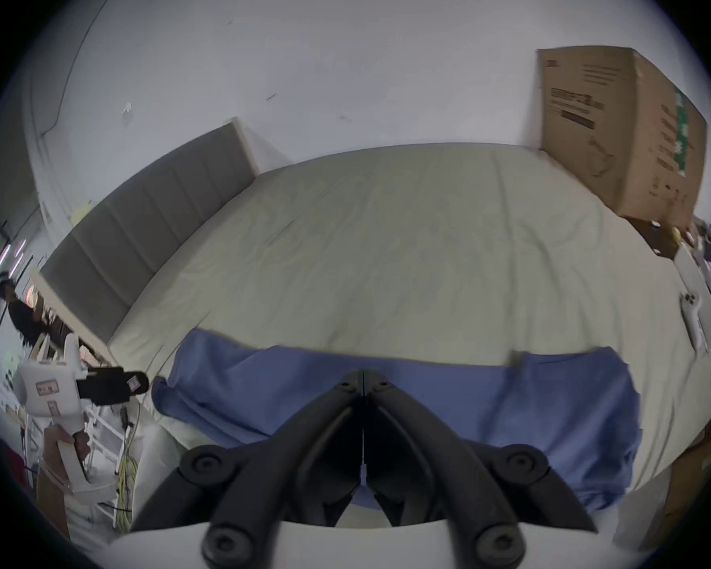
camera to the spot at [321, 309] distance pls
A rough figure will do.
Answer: 33 centimeters
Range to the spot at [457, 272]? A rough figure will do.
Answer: 32 centimeters
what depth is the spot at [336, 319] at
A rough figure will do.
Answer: 31 centimeters
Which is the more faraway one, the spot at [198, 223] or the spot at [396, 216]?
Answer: The spot at [198, 223]
